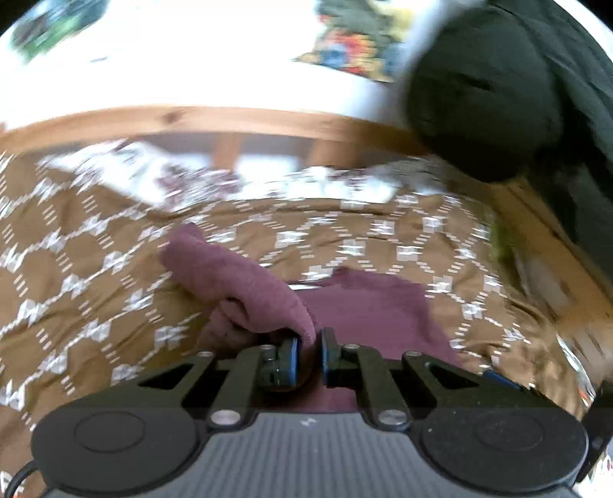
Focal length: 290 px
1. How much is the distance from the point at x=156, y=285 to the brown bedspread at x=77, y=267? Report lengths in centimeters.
11.3
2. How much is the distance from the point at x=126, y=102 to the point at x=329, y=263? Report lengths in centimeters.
47.3
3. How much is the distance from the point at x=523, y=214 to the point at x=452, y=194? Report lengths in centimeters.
20.1
